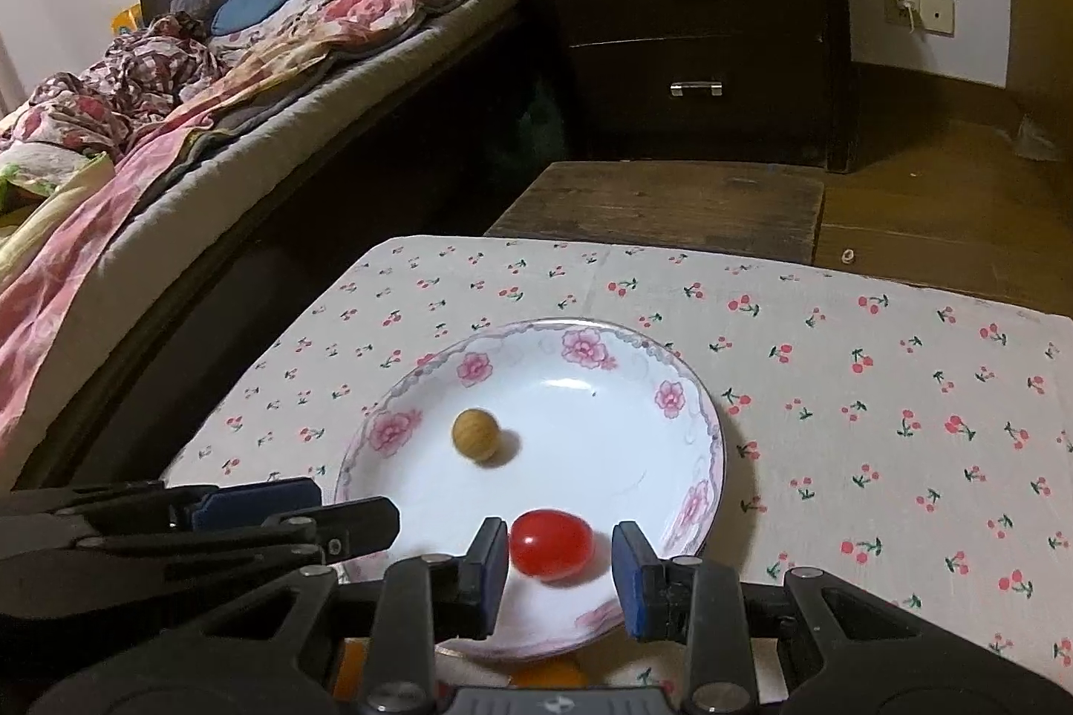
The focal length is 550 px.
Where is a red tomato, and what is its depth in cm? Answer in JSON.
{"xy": [550, 543], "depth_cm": 21.8}
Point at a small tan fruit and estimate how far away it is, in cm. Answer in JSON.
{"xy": [476, 429], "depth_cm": 27.3}
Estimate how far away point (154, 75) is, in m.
0.76
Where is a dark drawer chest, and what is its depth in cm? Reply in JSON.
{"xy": [699, 34], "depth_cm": 76.4}
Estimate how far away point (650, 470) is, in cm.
25.5
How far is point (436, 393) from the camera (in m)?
0.30
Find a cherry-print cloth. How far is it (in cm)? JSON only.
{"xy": [917, 443], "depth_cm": 23.2}
